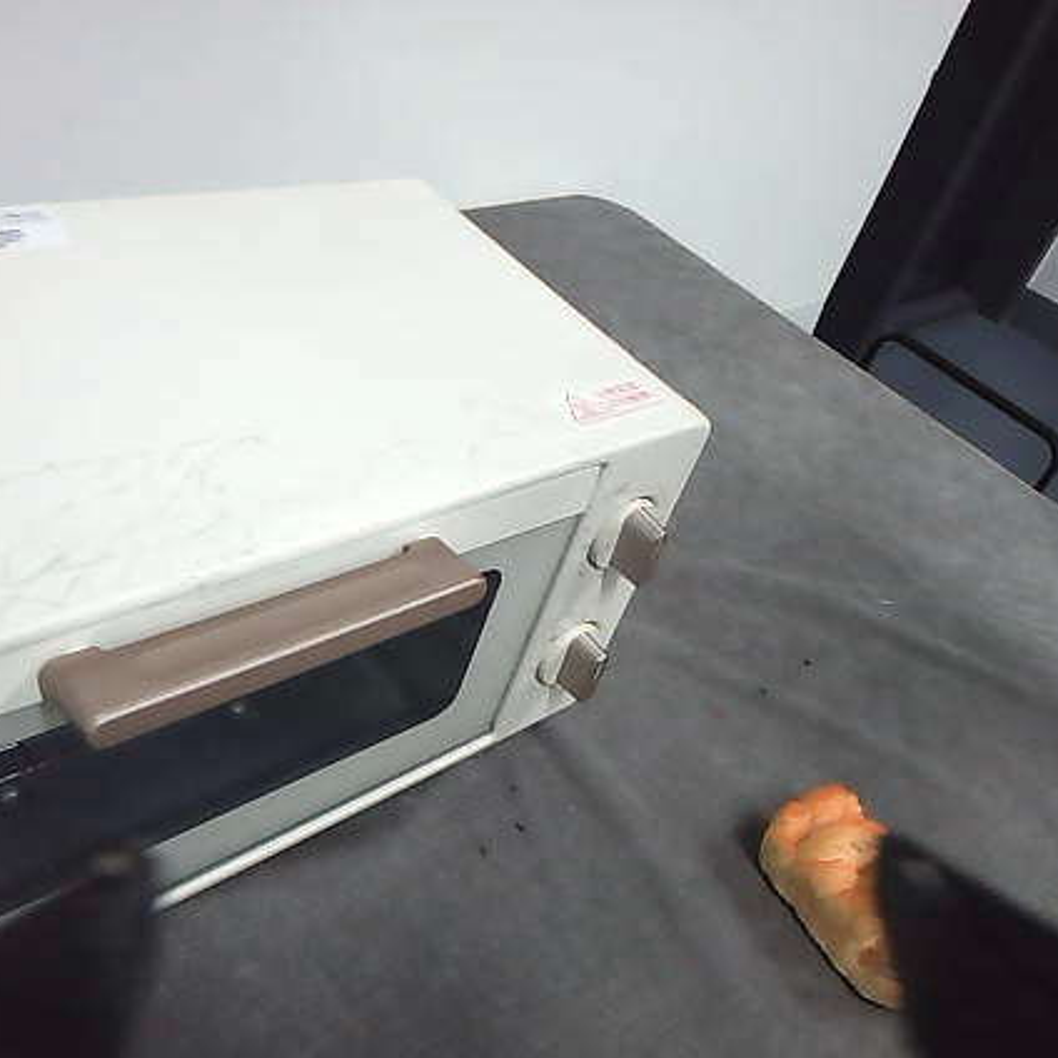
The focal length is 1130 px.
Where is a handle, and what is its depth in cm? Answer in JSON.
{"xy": [268, 645], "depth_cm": 32.0}
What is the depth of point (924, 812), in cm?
63.1
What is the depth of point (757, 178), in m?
1.368
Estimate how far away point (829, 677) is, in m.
0.694
